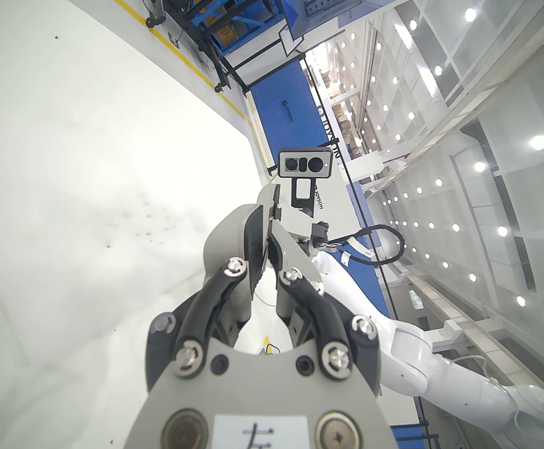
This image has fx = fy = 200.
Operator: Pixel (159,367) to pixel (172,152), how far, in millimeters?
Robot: 343 millimeters.
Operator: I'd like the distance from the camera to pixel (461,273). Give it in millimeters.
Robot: 4593 millimeters.
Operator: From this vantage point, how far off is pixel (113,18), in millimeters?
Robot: 1161 millimeters.
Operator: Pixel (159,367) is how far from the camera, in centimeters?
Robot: 6.1 centimeters.
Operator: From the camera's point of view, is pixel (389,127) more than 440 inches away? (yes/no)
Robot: No.
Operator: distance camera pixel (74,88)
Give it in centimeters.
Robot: 21.1 centimeters.
